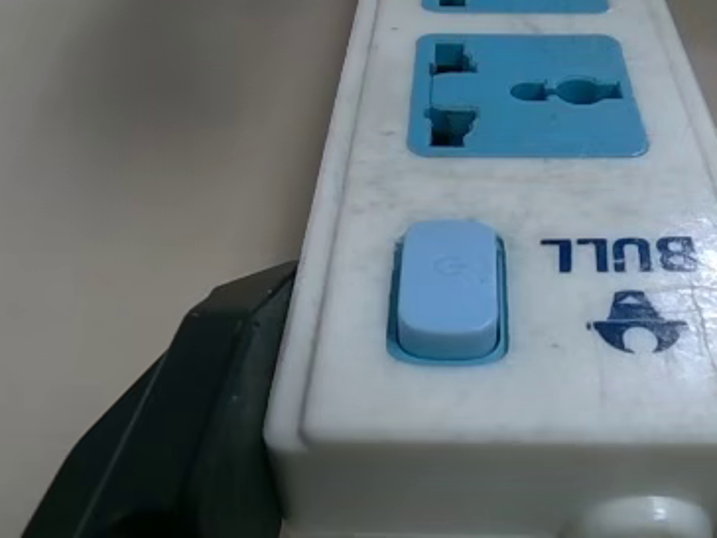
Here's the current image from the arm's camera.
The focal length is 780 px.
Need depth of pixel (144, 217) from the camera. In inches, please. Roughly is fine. Approx. 6in
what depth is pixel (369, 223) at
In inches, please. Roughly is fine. Approx. 4in
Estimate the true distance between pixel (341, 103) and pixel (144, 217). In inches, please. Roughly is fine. Approx. 2in
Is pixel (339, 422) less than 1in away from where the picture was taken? No
